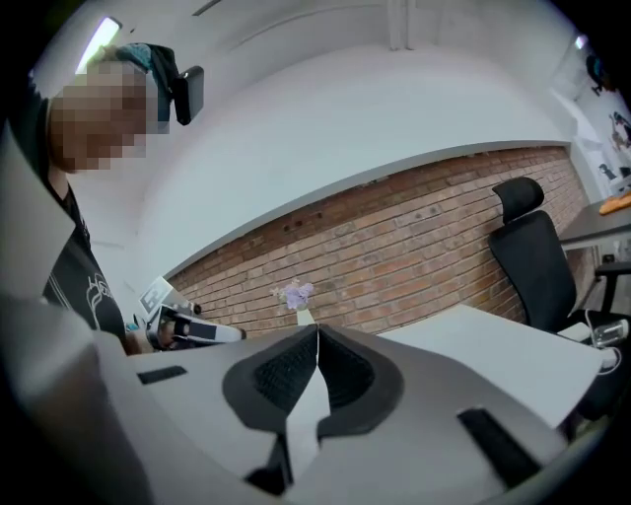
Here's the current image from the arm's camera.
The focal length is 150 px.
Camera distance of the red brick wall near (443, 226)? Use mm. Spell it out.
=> five hundred ninety millimetres
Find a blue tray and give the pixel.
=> blue tray not visible
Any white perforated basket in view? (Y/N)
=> N
